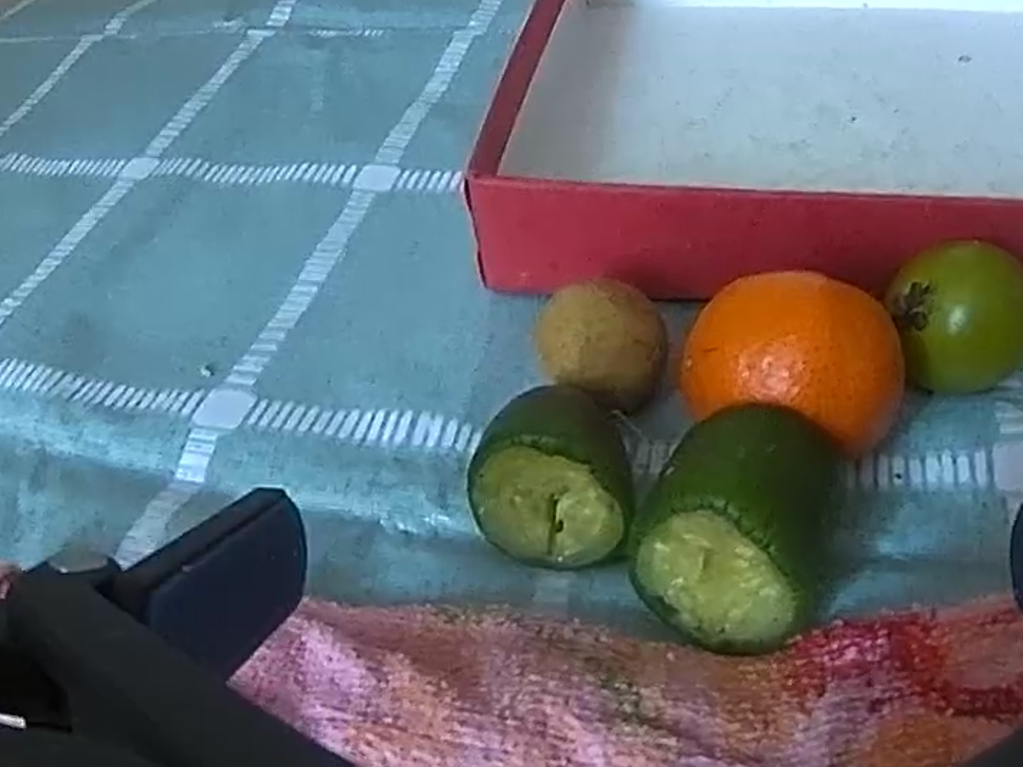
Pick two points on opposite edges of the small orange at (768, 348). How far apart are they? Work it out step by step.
Physical size ≈ 4.2 cm
Edges: (690, 330), (904, 380)
Size in pixels = sqrt((904 - 690)^2 + (380 - 330)^2) = 220 px
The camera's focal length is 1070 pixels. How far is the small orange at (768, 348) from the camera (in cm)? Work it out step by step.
Distance from the camera = focal length * physical size / size in pixels = 1070 * 4.2 / 220 = 20.4 cm
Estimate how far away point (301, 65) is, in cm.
38.2
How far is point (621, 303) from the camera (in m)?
0.224
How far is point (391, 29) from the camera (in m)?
0.411
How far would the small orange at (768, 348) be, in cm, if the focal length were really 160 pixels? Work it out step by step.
Distance from the camera = focal length * physical size / size in pixels = 160 * 4.2 / 220 = 3.1 cm
